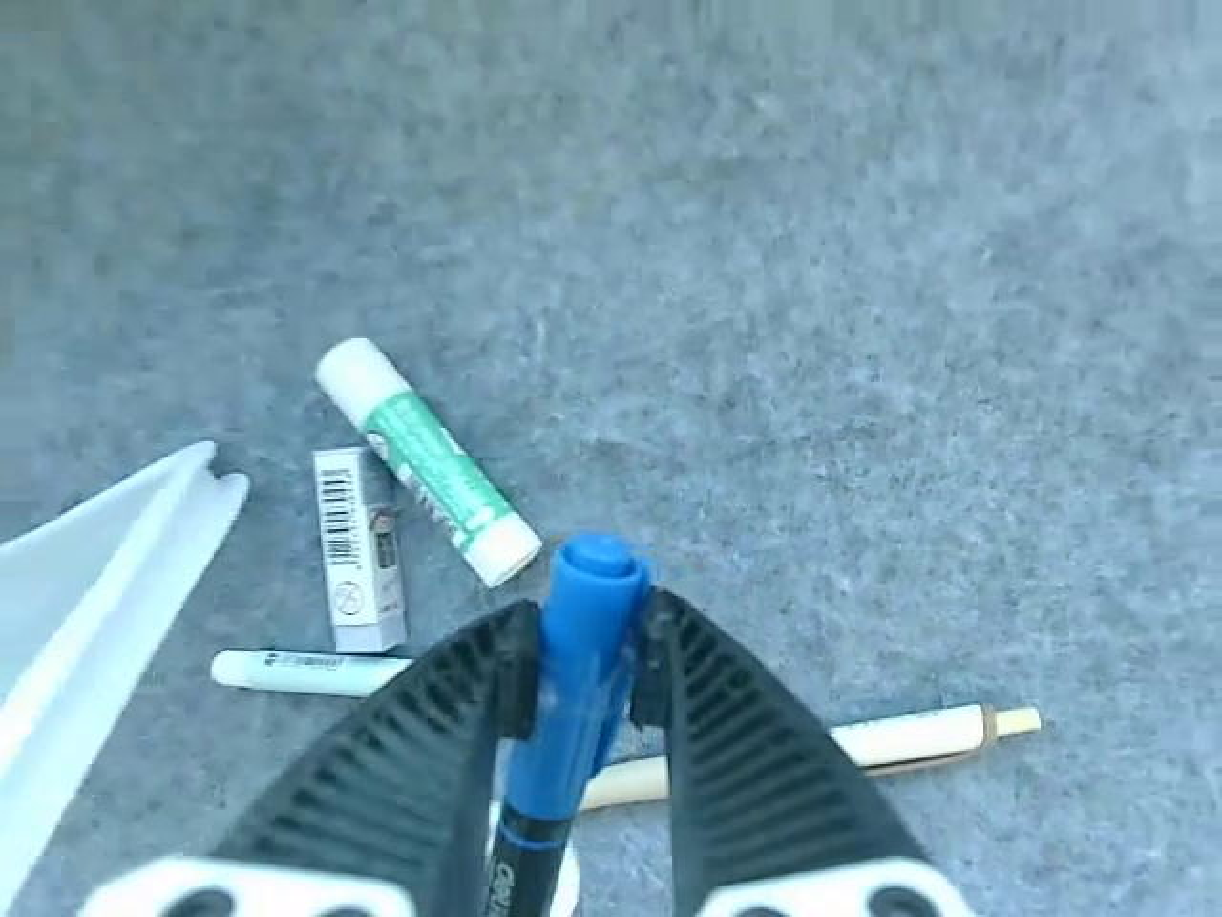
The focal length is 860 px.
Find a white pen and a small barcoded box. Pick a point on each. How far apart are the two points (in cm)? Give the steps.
White pen: pixel (304, 671), depth ~ 26.8 cm
Small barcoded box: pixel (358, 547), depth ~ 25.3 cm
Offset across the image ~ 4.5 cm
Depth offset = 26.8 - 25.3 = 1.5 cm
Total distance = sqrt(offset across the image**2 + depth offset**2) = sqrt(4.5**2 + 1.5**2) = 4.7 cm
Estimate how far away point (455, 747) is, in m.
0.096
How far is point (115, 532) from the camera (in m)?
0.285
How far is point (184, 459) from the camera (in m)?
0.273
